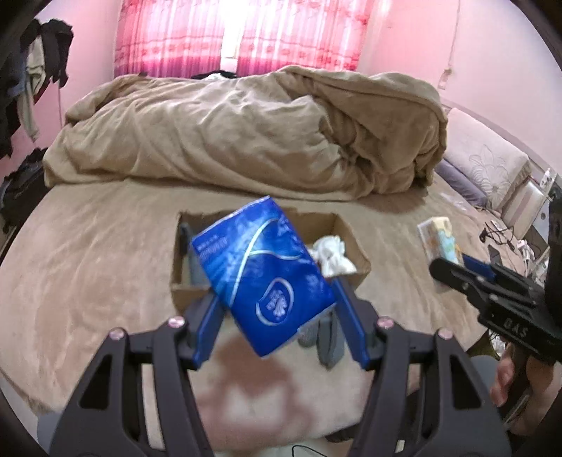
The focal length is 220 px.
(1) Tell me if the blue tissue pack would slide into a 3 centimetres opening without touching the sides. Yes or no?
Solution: No
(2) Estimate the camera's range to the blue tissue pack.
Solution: 10.0 centimetres
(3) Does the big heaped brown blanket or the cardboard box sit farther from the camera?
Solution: The big heaped brown blanket
